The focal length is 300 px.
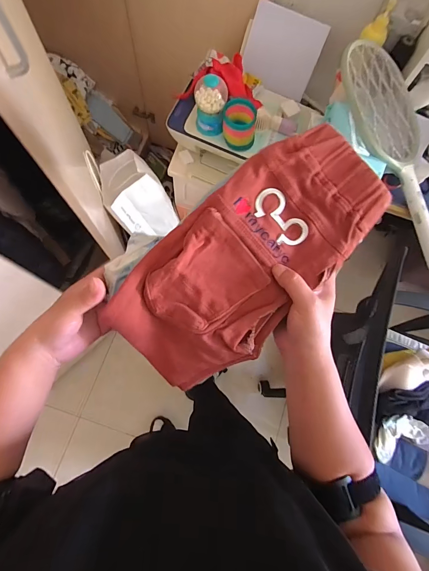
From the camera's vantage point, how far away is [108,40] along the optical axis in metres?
1.116

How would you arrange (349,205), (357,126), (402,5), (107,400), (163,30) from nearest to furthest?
1. (349,205)
2. (357,126)
3. (402,5)
4. (163,30)
5. (107,400)

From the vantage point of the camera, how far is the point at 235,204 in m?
0.286

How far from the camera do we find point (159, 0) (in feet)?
3.247

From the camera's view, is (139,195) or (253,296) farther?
(139,195)

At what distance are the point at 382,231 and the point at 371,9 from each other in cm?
92.7

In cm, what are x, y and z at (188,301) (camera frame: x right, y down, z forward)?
(-2.5, 1.5, 30.0)

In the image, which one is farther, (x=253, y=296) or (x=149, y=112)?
(x=149, y=112)

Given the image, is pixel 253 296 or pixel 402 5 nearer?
pixel 253 296

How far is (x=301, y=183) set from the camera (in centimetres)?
28.4

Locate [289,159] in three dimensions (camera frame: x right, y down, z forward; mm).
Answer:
(68, -114, 274)

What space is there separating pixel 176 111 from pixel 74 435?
1.242 meters

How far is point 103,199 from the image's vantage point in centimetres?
88.5

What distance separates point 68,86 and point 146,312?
1.242 metres

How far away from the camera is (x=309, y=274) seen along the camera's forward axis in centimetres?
30.9

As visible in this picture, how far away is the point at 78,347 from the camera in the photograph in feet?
1.113

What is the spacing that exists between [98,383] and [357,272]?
1.468 m

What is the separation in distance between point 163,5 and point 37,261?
935 mm

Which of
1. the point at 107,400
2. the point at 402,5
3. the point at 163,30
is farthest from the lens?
the point at 107,400

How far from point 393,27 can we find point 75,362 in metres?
1.467

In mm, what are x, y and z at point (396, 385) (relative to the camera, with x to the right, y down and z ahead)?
(486, 267, 810)

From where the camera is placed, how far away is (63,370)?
120.5cm

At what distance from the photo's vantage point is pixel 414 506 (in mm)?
815
